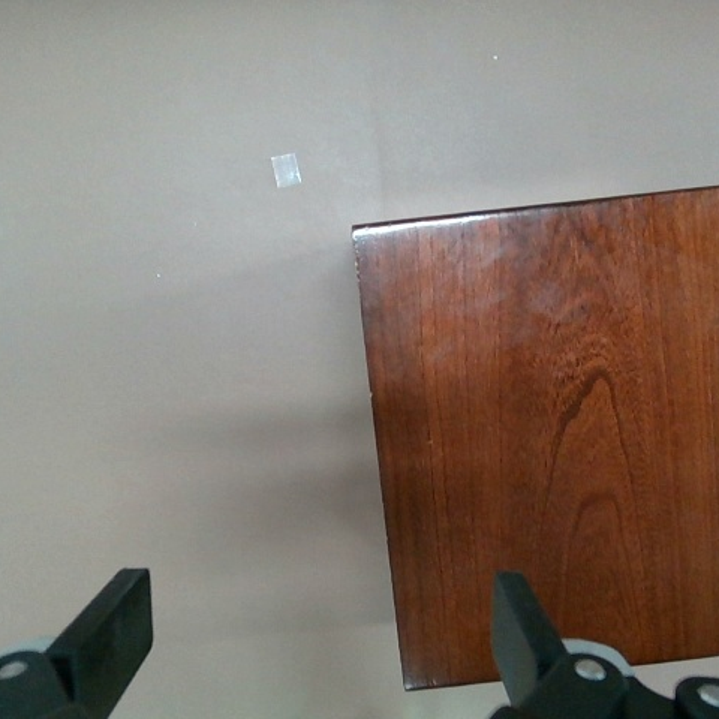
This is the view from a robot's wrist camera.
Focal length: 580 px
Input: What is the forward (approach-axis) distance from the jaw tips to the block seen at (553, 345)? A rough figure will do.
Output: 23 centimetres
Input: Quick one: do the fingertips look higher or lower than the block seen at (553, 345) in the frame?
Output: Lower
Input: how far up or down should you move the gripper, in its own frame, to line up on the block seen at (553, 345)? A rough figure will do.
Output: Up: 6 centimetres
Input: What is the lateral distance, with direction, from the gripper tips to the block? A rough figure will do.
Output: Right: 14 centimetres
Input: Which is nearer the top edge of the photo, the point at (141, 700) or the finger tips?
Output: The finger tips
